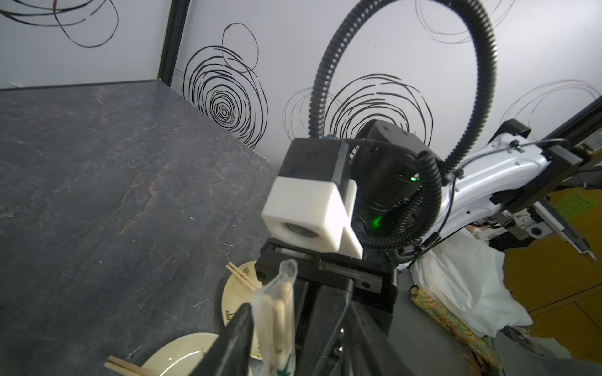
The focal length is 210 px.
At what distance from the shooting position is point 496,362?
608mm

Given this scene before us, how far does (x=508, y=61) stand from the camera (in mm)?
491

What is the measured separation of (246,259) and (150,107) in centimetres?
45.9

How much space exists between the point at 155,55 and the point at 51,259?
1.971 ft

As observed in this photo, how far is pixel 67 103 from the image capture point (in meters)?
0.42

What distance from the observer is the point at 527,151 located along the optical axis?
28.4 cm

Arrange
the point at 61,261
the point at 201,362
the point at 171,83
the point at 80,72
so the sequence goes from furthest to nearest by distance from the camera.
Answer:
1. the point at 171,83
2. the point at 80,72
3. the point at 61,261
4. the point at 201,362

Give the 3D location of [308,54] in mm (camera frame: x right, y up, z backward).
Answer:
(25, 350, -581)

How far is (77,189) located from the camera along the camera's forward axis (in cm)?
33.1

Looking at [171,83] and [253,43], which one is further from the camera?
[171,83]

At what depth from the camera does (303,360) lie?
0.365ft

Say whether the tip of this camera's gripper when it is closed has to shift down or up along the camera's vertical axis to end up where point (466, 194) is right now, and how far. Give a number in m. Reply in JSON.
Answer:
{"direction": "up", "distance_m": 0.046}

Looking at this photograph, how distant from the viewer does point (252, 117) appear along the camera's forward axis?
70.0 cm

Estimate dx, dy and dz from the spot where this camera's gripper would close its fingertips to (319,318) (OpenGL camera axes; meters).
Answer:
(0.011, -0.019, -0.027)

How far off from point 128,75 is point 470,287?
44.66 inches

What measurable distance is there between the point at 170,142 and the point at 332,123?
445 mm

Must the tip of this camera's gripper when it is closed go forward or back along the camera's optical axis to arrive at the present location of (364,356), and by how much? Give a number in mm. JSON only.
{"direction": "back", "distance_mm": 25}

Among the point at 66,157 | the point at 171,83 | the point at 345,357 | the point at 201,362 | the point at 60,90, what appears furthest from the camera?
the point at 171,83

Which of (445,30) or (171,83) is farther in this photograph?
(171,83)

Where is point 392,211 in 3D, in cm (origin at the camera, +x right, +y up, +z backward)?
(8.5, -1.8, -19.2)

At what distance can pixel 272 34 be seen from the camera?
581 millimetres

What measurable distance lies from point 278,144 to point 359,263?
615 millimetres

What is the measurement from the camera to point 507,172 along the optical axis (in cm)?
27.6

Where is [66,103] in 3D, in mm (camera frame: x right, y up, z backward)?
(-465, 164, -420)

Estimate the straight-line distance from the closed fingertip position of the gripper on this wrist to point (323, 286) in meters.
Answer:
0.04

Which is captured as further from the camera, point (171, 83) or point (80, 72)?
point (171, 83)

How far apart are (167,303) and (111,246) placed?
0.12 meters
